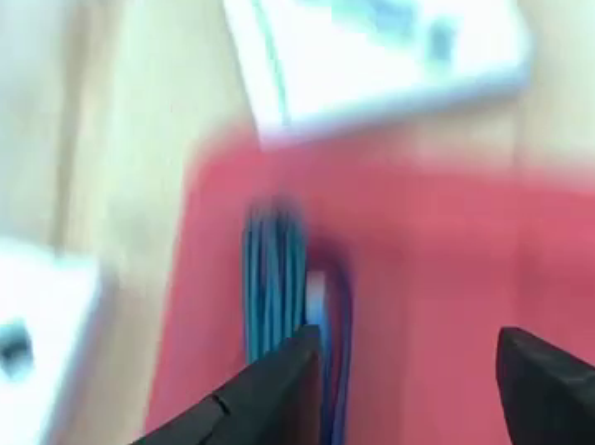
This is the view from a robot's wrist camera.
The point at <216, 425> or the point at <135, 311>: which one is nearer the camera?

The point at <216, 425>.

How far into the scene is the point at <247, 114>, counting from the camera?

About 23.6 centimetres.

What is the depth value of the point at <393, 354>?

About 20.9 centimetres.

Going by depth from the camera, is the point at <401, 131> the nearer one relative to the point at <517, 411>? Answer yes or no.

No.

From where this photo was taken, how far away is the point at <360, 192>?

About 22.6 centimetres.

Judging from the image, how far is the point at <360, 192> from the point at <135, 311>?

About 10.2 centimetres.

